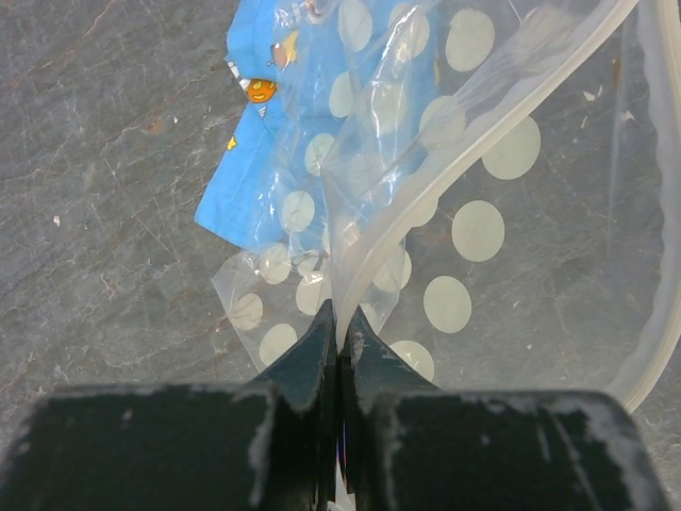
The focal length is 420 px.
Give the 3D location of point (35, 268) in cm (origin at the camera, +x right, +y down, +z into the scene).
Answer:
(-27.9, 1.3, 36.8)

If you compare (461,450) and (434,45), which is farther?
(434,45)

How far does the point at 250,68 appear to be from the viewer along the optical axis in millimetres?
311

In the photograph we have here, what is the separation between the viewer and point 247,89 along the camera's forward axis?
1.065 ft

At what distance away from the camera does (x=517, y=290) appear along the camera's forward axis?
26.2cm

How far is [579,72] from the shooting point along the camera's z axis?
26.7cm

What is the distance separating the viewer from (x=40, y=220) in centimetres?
37.3

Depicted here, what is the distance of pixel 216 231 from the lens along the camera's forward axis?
0.322 meters

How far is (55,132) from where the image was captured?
381mm

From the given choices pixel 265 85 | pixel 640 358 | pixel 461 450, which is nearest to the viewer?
pixel 461 450

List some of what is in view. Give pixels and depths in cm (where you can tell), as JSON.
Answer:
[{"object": "zip-top bag", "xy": [511, 266], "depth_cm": 26.5}, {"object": "zipper", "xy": [459, 169]}, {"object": "grey stone-look table", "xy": [95, 160], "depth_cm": 36.4}, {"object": "blue patterned cloth", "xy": [276, 95], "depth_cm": 31.6}]

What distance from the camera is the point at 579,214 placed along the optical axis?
25.8cm

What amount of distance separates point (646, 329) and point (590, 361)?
0.037m

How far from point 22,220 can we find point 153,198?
144 millimetres

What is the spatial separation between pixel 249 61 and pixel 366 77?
0.313 feet

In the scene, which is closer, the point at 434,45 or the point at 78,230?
the point at 434,45

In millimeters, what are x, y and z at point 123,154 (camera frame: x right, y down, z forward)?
(-193, -86, 357)

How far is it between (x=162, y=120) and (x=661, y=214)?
14.62 inches
